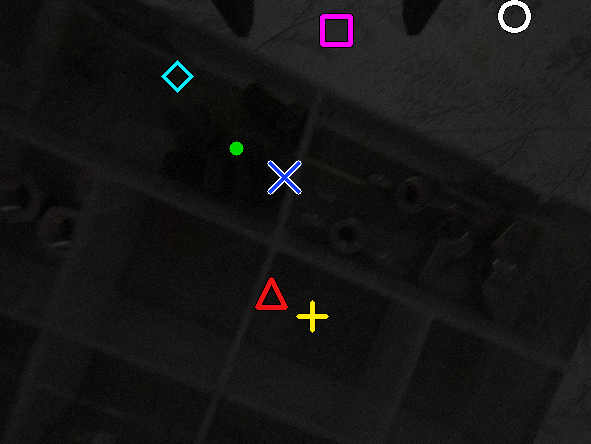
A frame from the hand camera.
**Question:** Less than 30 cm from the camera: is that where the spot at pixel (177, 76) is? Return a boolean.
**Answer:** True

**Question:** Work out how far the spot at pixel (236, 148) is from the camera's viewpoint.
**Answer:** 20.5 cm.

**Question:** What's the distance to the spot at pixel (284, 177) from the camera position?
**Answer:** 20.4 cm.

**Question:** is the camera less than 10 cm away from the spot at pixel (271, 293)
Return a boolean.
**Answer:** False

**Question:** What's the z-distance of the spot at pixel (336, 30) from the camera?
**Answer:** 20.3 cm.

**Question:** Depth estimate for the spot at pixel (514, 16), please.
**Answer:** 20.0 cm.

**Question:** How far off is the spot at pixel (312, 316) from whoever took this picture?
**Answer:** 21.5 cm.

